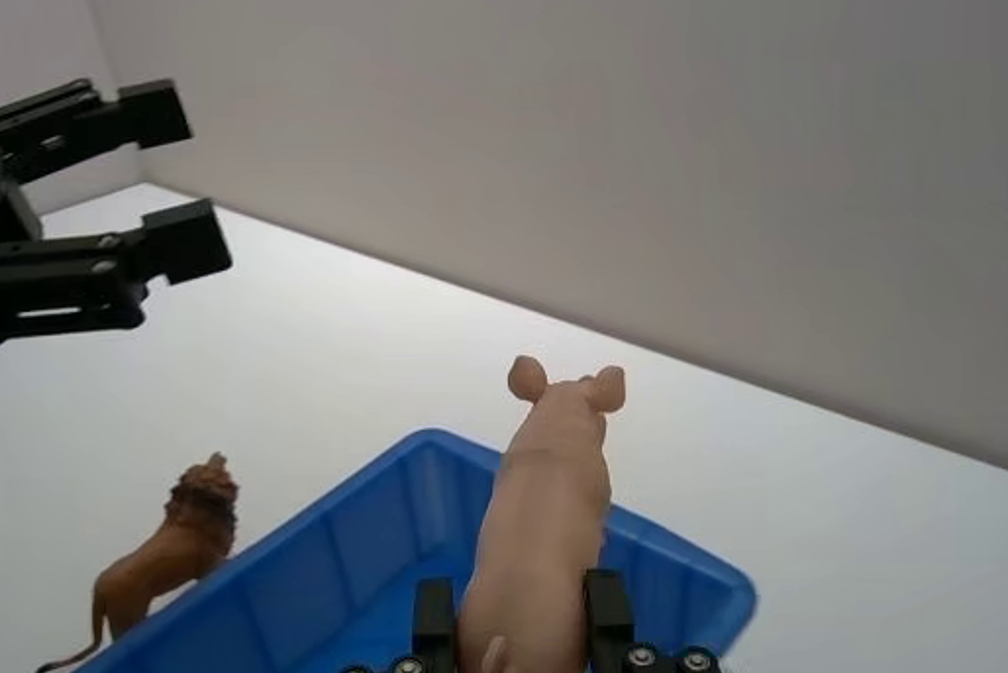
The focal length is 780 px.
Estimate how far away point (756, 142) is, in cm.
44.7
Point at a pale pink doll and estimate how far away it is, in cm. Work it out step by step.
Position in the image: (540, 526)
Opposite edges: (478, 538), (599, 555)
Span in pixels = sqrt((599 - 478)**2 + (555 - 538)**2) = 122 px
Real span ~ 2.7 cm
Distance from the camera = focal length * real span / span in pixels = 780 * 2.7 / 122 = 17.3 cm
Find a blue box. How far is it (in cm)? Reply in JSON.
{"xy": [267, 605], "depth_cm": 32.7}
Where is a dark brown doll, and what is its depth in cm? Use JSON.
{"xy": [169, 560], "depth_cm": 35.4}
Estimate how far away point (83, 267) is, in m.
0.194
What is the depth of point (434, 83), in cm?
57.4
